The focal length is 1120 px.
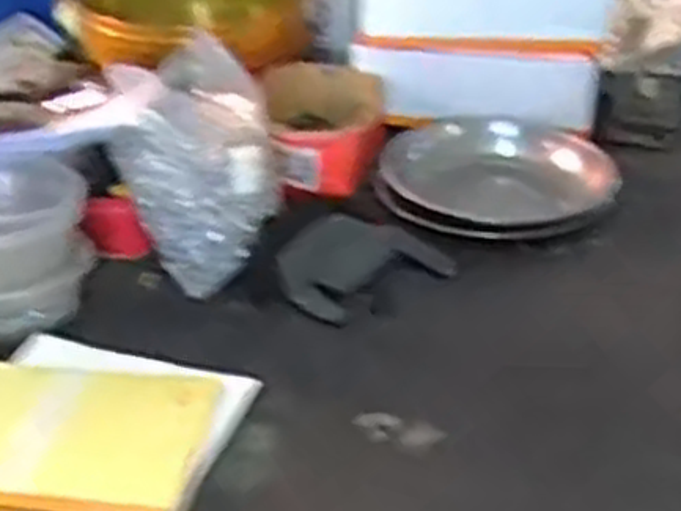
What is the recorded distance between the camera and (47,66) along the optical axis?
115.9 cm

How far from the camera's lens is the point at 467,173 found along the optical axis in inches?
42.96

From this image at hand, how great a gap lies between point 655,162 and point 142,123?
0.503 metres

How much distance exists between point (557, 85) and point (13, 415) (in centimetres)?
61.8

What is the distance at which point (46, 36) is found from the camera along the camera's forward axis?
124.8 cm

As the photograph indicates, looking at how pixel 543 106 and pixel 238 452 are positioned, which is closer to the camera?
pixel 238 452

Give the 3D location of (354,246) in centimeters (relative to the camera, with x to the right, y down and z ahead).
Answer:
(1.2, -0.8, 96.8)

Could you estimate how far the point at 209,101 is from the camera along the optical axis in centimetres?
93.1

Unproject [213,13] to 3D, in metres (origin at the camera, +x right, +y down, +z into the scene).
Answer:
(-0.143, -0.270, 1.262)

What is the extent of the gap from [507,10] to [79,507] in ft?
2.128

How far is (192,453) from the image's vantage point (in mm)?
743

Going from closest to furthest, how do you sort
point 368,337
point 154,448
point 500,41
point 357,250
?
1. point 154,448
2. point 368,337
3. point 357,250
4. point 500,41

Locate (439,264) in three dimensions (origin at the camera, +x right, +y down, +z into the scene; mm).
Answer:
(81, 8, 925)

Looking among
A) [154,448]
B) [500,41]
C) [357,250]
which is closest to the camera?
[154,448]

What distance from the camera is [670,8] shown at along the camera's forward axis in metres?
1.756

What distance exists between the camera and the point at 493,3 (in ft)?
3.606

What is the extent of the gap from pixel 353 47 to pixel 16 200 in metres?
0.399

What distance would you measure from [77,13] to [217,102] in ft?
1.149

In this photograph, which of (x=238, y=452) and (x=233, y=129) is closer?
(x=238, y=452)

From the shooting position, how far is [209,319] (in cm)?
86.8

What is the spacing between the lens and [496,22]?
1107 millimetres

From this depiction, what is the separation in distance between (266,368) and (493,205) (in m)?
0.369

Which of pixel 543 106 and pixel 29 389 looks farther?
pixel 543 106
